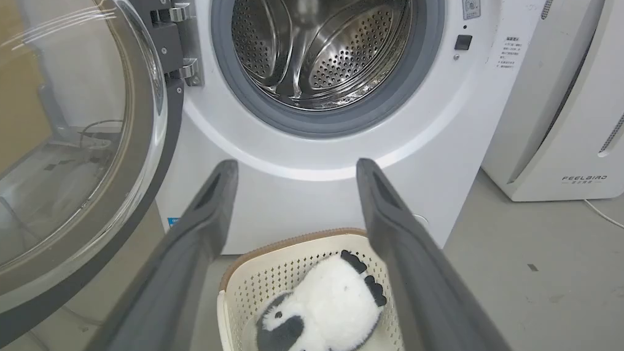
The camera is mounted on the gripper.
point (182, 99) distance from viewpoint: 41.2 centimeters
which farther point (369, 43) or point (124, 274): point (369, 43)
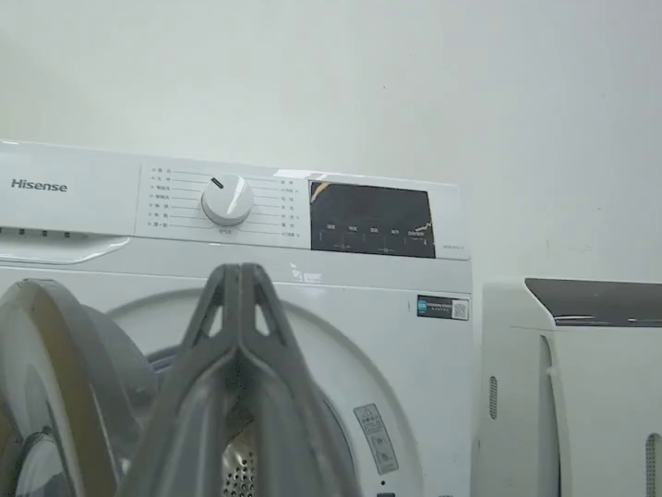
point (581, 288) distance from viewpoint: 85.6 centimeters
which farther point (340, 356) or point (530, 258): point (530, 258)
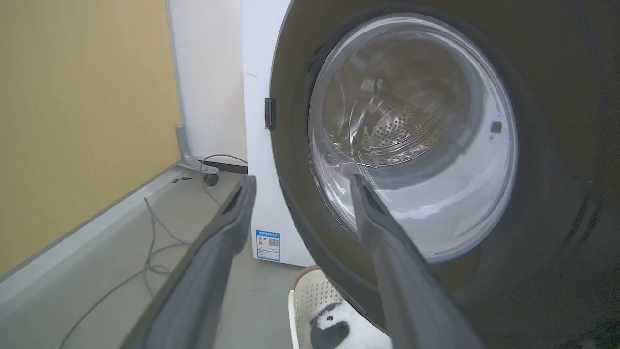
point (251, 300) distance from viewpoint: 61.3 centimeters
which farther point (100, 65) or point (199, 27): point (199, 27)
